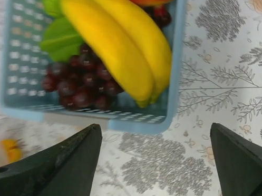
Do we move right or left to line up with the blue basket at (131, 120)? Tell me briefly.
The lateral correction needed for the blue basket at (131, 120) is to the left.
Measured only along the gripper's pointing direction, how far away from the fingertips is the blue basket at (131, 120)? Tell me briefly.
The axial distance from the jaws to the blue basket at (131, 120) is 5.3cm.
